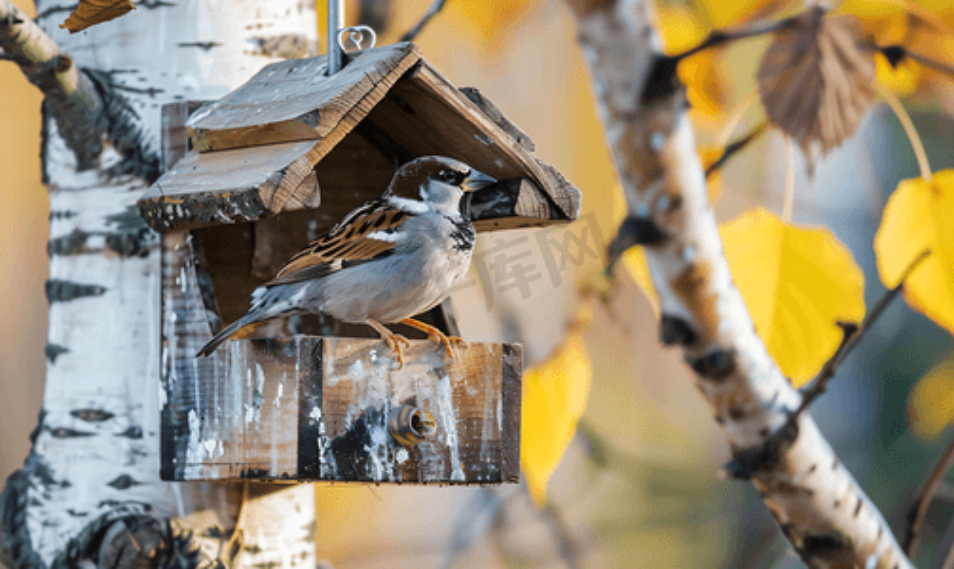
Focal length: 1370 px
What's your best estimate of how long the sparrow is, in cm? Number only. 13.6
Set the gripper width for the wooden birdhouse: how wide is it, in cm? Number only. 16.3
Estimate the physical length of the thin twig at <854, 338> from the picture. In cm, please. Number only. 10.6
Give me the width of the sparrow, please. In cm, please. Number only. 6.7
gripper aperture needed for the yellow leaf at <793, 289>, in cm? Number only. 5.7
